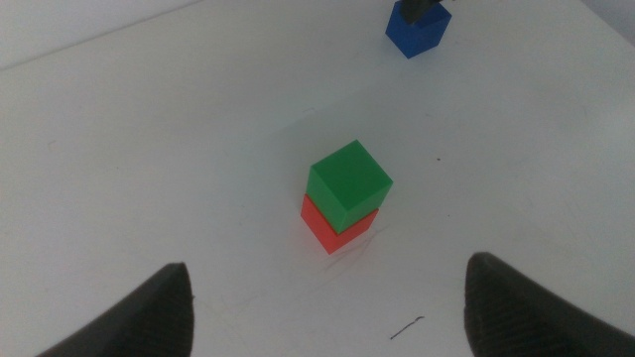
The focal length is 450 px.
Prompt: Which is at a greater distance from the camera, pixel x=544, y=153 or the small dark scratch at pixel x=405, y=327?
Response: Pixel x=544, y=153

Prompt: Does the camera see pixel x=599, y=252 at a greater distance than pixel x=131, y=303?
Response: Yes

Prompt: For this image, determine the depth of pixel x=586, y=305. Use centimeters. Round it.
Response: 43 cm

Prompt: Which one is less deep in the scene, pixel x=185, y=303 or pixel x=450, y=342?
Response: Pixel x=185, y=303

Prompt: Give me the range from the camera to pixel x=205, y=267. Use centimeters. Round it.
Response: 41 cm

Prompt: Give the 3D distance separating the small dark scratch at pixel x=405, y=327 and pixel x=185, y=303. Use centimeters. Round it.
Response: 33 cm

